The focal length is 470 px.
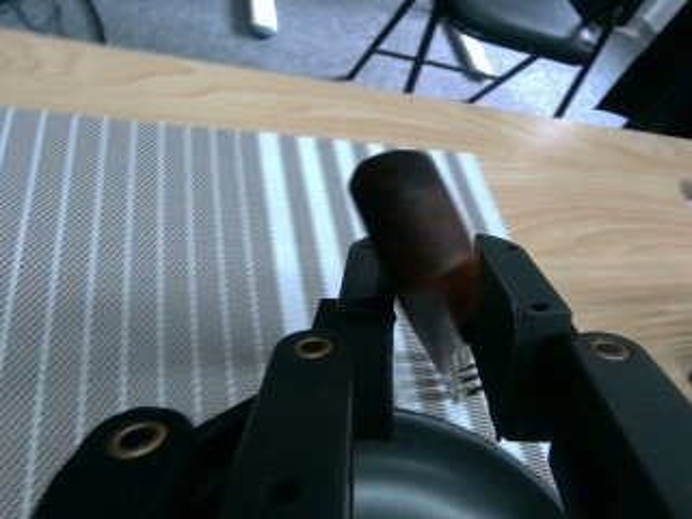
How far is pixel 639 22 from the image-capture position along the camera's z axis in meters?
2.25

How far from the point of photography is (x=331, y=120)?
301mm

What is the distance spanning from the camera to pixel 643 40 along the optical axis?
2.25m

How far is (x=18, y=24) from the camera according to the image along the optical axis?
1076 millimetres

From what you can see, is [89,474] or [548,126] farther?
[548,126]

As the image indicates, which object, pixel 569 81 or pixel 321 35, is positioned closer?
pixel 321 35

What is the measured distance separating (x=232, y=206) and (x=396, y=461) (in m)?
0.14

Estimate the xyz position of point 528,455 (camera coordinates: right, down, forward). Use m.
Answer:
(0.085, 0.091, 0.211)

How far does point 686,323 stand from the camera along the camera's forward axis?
0.981ft

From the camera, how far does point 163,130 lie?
0.26 m

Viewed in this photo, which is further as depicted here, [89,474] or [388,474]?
[388,474]

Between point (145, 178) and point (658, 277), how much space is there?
335 mm

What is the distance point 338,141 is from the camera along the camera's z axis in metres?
0.29

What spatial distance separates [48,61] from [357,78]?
3.795 feet

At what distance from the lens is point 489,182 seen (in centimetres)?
31.5

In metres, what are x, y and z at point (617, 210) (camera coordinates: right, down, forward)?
(0.211, -0.038, 0.346)

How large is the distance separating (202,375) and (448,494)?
10.8 cm
